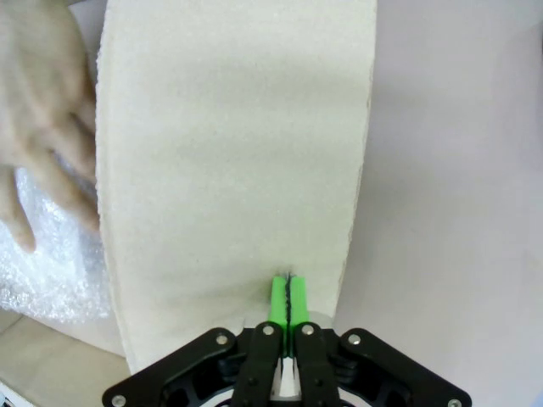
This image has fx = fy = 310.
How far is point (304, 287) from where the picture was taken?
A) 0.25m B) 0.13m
B
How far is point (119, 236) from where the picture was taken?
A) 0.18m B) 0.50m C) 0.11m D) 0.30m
C
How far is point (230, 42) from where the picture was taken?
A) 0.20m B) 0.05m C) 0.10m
C
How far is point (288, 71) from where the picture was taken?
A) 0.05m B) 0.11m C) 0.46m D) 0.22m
B
